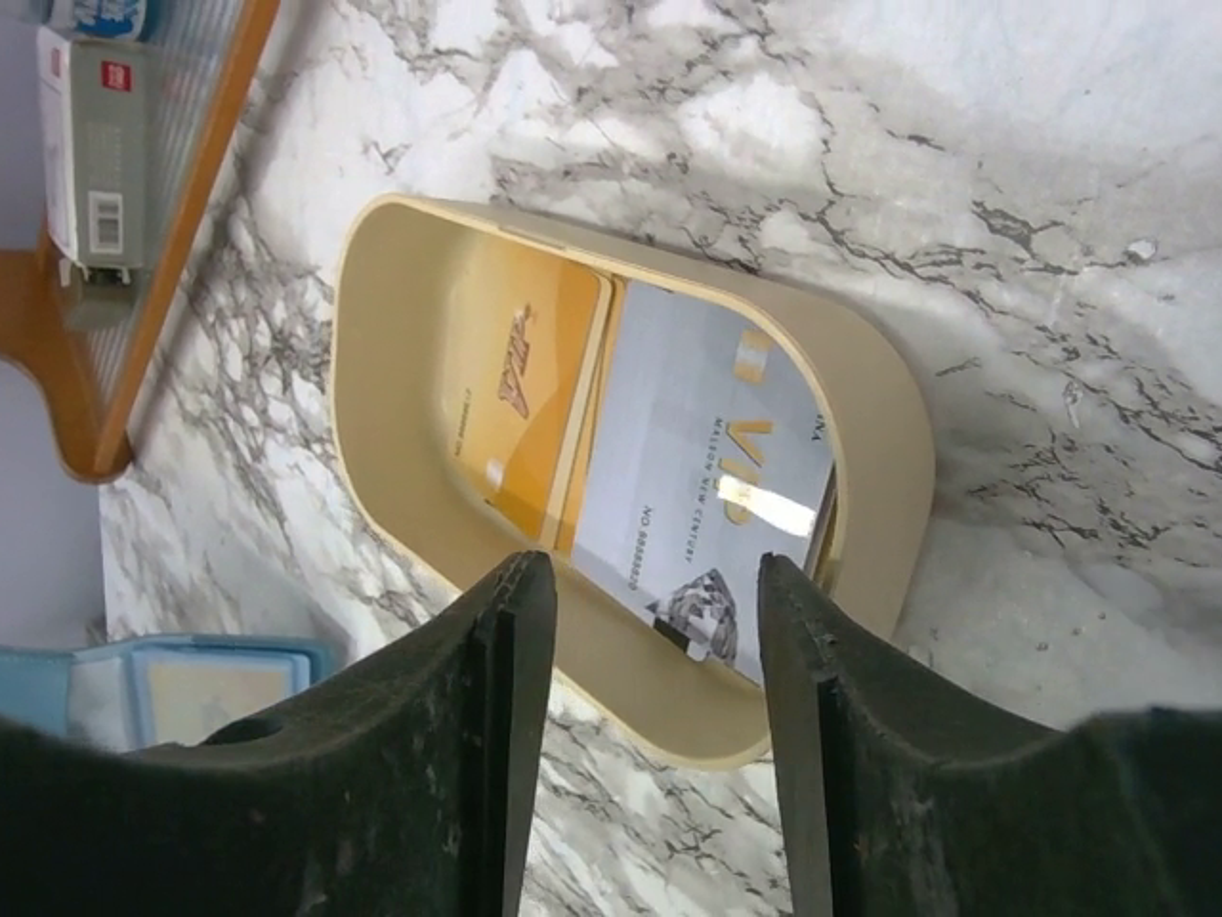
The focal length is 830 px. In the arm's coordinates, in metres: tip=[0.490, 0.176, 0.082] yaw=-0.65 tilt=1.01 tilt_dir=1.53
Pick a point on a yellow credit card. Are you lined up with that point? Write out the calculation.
Yellow credit card: at (527, 394)
Where the gripper would land if lowered straight down: (809, 529)
Offset right in the image ≈ -0.101 m
Offset up in the image ≈ 0.029 m
Image right, in the arm's axes = (cos(yaw), sin(yaw)) = (cos(-0.65), sin(-0.65)) = (0.796, -0.605)
Image up, in the arm's axes = (-sin(yaw), cos(yaw)) = (0.605, 0.796)
Move = offset right × image right + offset up × image up = -0.101 × (0.796, -0.605) + 0.029 × (0.605, 0.796) = (-0.063, 0.084) m
New position = tip + move = (0.490, 0.176) + (-0.063, 0.084) = (0.427, 0.260) m
Length of the move = √((-0.063)² + 0.084²) = 0.105 m
Lined up (within 0.02 m)? 0.105 ≥ 0.02, so no
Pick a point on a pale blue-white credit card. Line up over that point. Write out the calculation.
Pale blue-white credit card: at (699, 469)
Where the gripper would land if lowered straight down: (809, 529)
Offset right in the image ≈ -0.032 m
Offset up in the image ≈ 0.011 m
Image right, in the arm's axes = (cos(yaw), sin(yaw)) = (cos(-0.65), sin(-0.65)) = (0.796, -0.605)
Image up, in the arm's axes = (-sin(yaw), cos(yaw)) = (0.605, 0.796)
Move = offset right × image right + offset up × image up = -0.032 × (0.796, -0.605) + 0.011 × (0.605, 0.796) = (-0.019, 0.028) m
New position = tip + move = (0.490, 0.176) + (-0.019, 0.028) = (0.471, 0.204) m
Length of the move = √((-0.019)² + 0.028²) = 0.034 m
Lined up to begin with (within 0.02 m)? 0.034 ≥ 0.02, so no
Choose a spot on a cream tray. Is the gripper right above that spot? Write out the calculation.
Cream tray: at (396, 438)
Where the gripper would land if lowered straight down: (809, 529)
Offset right in the image ≈ -0.155 m
Offset up in the image ≈ 0.014 m
Image right, in the arm's axes = (cos(yaw), sin(yaw)) = (cos(-0.65), sin(-0.65)) = (0.796, -0.605)
Image up, in the arm's axes = (-sin(yaw), cos(yaw)) = (0.605, 0.796)
Move = offset right × image right + offset up × image up = -0.155 × (0.796, -0.605) + 0.014 × (0.605, 0.796) = (-0.115, 0.105) m
New position = tip + move = (0.490, 0.176) + (-0.115, 0.105) = (0.375, 0.281) m
Length of the move = √((-0.115)² + 0.105²) = 0.156 m
Lined up (within 0.02 m)? 0.156 ≥ 0.02, so no
